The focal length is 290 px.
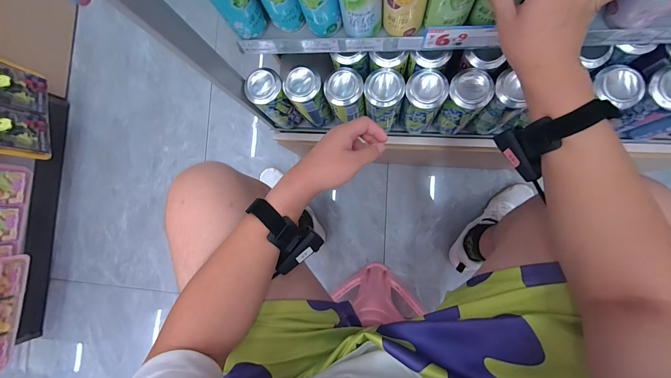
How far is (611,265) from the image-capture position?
0.274 metres

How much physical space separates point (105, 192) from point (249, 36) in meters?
1.109

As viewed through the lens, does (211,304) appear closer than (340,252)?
Yes

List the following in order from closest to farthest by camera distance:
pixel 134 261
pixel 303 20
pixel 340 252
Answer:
1. pixel 303 20
2. pixel 340 252
3. pixel 134 261

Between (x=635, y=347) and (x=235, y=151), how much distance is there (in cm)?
102.4

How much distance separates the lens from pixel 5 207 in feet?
3.438

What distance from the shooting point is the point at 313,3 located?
38.2 centimetres

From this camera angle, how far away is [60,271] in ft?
4.024

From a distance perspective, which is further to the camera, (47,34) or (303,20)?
(47,34)

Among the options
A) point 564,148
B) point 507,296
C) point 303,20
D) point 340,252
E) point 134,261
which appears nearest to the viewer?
point 564,148

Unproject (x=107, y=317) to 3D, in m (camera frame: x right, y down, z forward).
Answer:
(-0.922, 0.517, 1.187)

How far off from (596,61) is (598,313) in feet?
1.254

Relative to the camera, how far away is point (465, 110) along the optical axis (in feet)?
1.554

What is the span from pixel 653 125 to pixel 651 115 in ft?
0.232

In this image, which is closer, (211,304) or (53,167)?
(211,304)

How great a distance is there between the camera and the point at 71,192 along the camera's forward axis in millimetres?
1228

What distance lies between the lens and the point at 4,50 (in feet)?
3.734

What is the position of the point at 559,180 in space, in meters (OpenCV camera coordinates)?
(0.238, -0.009, 0.312)

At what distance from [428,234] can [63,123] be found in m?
1.570

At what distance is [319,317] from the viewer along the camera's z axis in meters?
0.448

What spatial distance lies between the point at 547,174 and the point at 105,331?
1585mm

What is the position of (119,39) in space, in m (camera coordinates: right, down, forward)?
(-0.894, -0.616, 1.216)

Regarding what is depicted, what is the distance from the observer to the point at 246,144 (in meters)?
1.021
